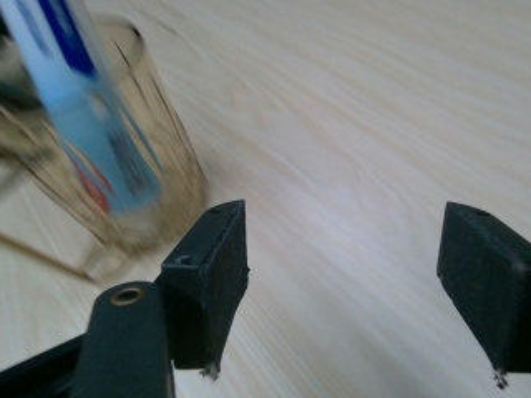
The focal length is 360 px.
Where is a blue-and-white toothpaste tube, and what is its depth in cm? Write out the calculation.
Pixel: (50, 25)
Edge pixels: (48, 113), (113, 84)
Size in the image = √((113 − 48)² + (113 − 84)²) = 71 px
Real size ≈ 2.8 cm
Distance from the camera = focal length × real size / size in the image = 360 × 2.8 / 71 = 14.2 cm
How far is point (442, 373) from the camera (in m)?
0.155
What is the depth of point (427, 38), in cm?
31.6
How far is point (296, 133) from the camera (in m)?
0.258
